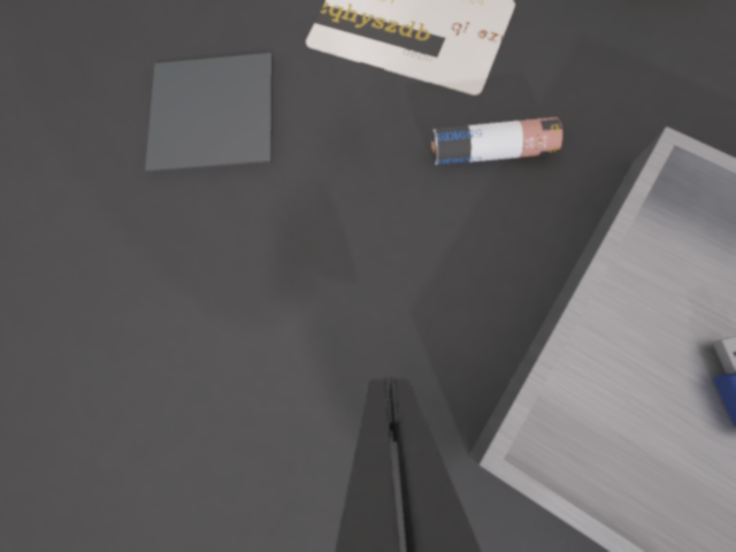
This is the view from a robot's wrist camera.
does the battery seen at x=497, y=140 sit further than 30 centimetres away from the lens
no

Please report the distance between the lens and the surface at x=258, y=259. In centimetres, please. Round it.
20 centimetres

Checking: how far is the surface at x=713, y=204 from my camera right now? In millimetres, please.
183 millimetres

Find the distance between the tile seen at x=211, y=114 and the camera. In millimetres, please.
213 millimetres

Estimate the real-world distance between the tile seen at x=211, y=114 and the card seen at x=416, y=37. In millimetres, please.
101 millimetres

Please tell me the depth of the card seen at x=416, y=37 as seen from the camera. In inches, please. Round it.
9 inches

